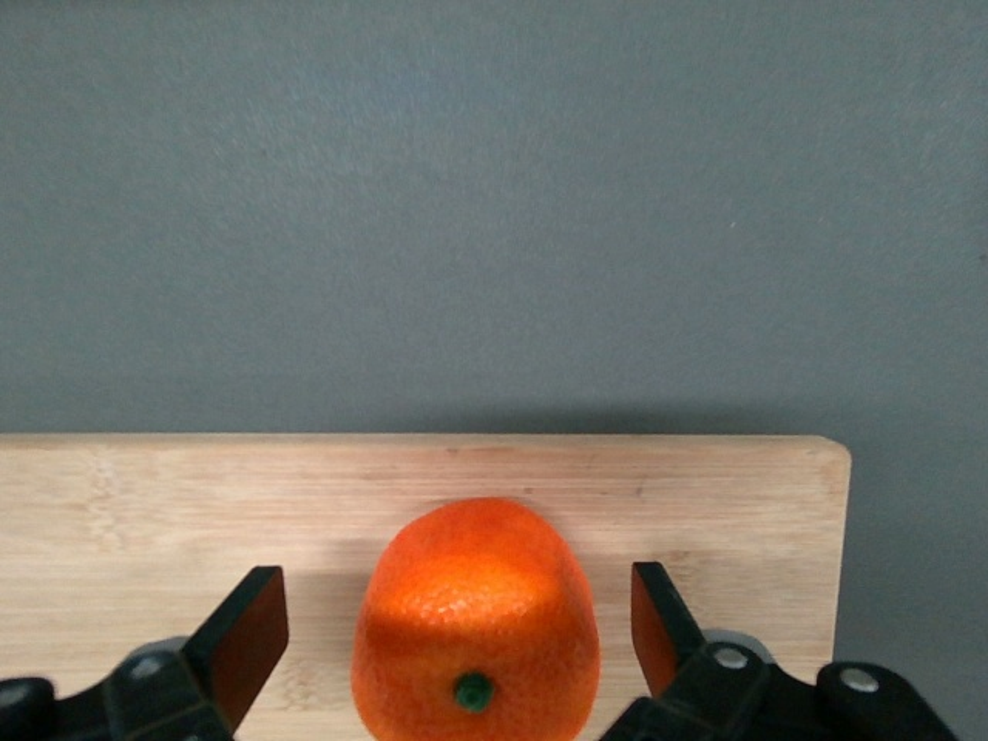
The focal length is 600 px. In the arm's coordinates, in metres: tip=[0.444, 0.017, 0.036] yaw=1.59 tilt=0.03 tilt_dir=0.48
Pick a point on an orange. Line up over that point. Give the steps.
Orange: pixel (479, 644)
Where the gripper would land: (461, 603)
Error right in the image ≈ 0.006 m
Error up in the image ≈ 0.002 m
Image right, in the arm's axes = (cos(yaw), sin(yaw)) = (cos(1.59), sin(1.59)) = (-0.019, 1.000)
Image up, in the arm's axes = (-sin(yaw), cos(yaw)) = (-1.000, -0.019)
Move = error right × image right + error up × image up = 0.006 × (-0.019, 1.000) + 0.002 × (-1.000, -0.019) = (-0.002, 0.006) m
Target = tip + move = (0.444, 0.017) + (-0.002, 0.006) = (0.442, 0.023) m
Distance to move = √((-0.002)² + 0.006²) = 0.006 m
Lined up before moving (within 0.02 m)? 0.006 < 0.02, so yes
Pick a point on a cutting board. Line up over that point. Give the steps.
Cutting board: pixel (131, 531)
Where the gripper would land: (461, 603)
Error right in the image ≈ -0.108 m
Error up in the image ≈ 0.011 m
Image right, in the arm's axes = (cos(yaw), sin(yaw)) = (cos(1.59), sin(1.59)) = (-0.019, 1.000)
Image up, in the arm's axes = (-sin(yaw), cos(yaw)) = (-1.000, -0.019)
Move = error right × image right + error up × image up = -0.108 × (-0.019, 1.000) + 0.011 × (-1.000, -0.019) = (-0.009, -0.108) m
Target = tip + move = (0.444, 0.017) + (-0.009, -0.108) = (0.435, -0.091) m
Distance to move = √((-0.009)² + (-0.108)²) = 0.108 m
Lined up before moving (within 0.02 m)? 0.108 ≥ 0.02, so no
